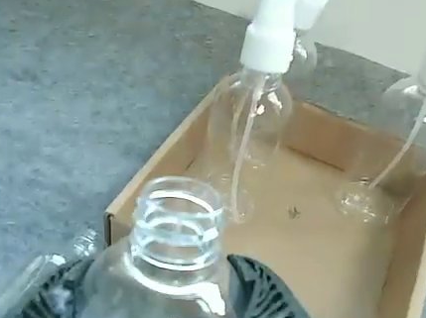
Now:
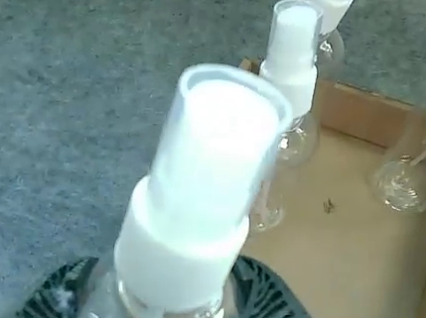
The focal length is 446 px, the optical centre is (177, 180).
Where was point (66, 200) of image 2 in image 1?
[38, 177]
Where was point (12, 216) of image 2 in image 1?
out of view
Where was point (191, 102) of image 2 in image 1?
moved
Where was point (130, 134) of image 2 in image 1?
[112, 132]
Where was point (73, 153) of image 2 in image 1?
[54, 140]
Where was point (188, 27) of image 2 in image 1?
[176, 60]
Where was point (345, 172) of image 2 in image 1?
[310, 186]
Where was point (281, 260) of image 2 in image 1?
[246, 251]
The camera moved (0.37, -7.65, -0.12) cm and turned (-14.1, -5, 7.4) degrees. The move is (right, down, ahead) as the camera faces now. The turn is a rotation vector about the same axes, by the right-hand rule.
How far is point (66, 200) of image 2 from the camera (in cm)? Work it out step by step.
Same point in image 1: (38, 177)
Lens distortion: small
Without the rotation = (38, 177) rotated by (14.1, 5, -7.4) degrees = (70, 82)
Disparity in y = 82 - 200 = -118 px
Pixels from centre = 82 - 180 = -98 px
Depth = (focal length * move down - pixels from centre * move ahead) / disparity = (446 * (-7.65) - (-98) * (-0.12)) / (-118) = (-3411.9 - 11.76) / (-118) = -3423.66 / (-118) = 29.0 cm
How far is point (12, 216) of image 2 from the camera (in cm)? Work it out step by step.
Same point in image 1: out of view, so can't triangulate
Depth ≈ 28.9 cm
